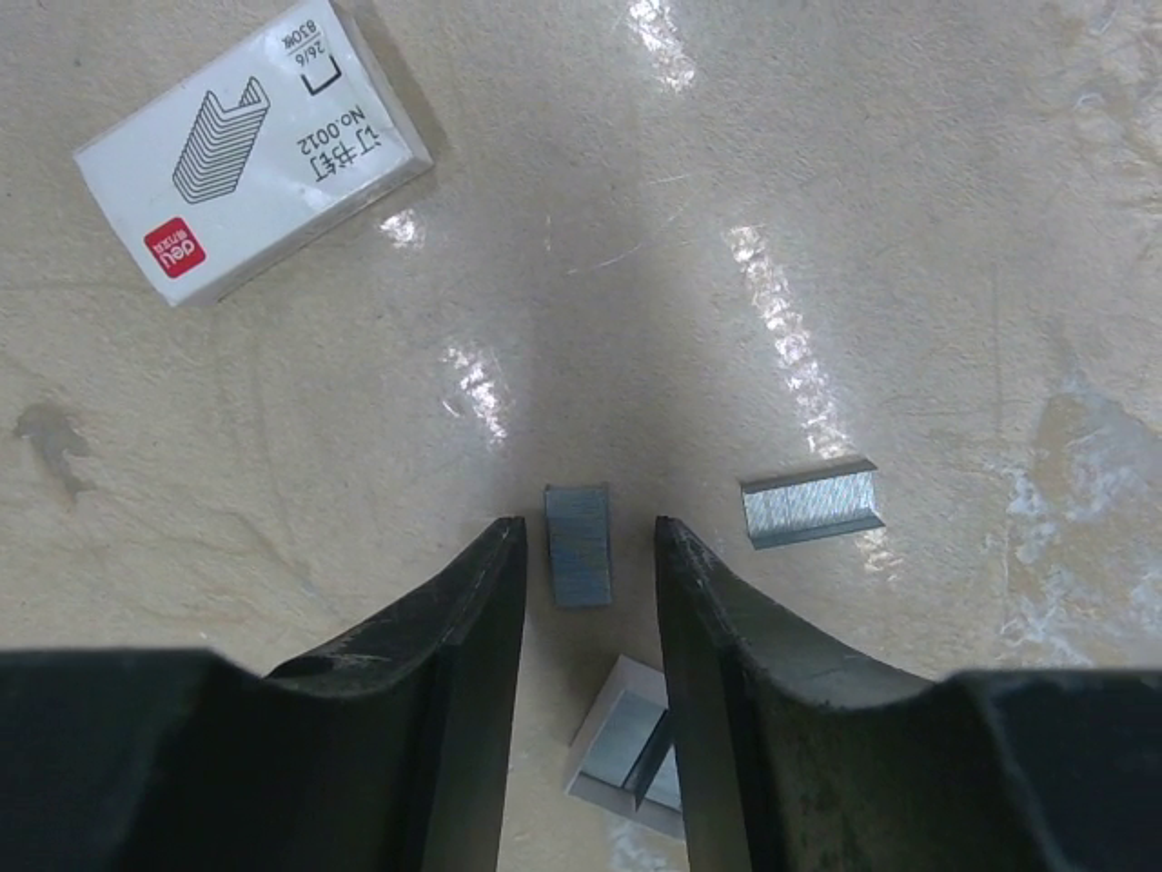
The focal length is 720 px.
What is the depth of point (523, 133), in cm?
13.3
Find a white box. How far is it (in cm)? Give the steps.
Location: (287, 135)
Edge pixels: (119, 238), (381, 75)
Apparent size = sqrt((381 - 119)**2 + (238 - 75)**2) = 309 px
Actual size ~ 5.5 cm
Distance from the camera = focal length * actual size / apparent size = 720 * 5.5 / 309 = 12.8 cm
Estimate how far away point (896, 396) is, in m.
0.14
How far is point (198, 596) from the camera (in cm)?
16.2
